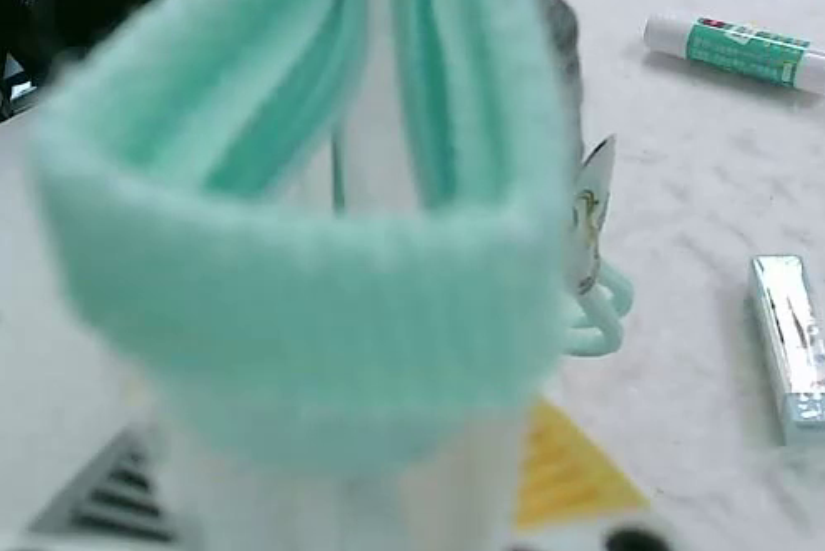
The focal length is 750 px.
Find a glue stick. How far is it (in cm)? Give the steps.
Position in the image: (742, 50)
Edge pixels: (736, 73), (748, 27)
Size in the image = sqrt((748 - 736)**2 + (73 - 27)**2) = 48 px
True size ~ 1.9 cm
Distance from the camera = focal length * true size / size in the image = 750 * 1.9 / 48 = 29.7 cm
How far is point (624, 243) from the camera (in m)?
0.287
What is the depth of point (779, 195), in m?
0.282
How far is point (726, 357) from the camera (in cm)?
24.6
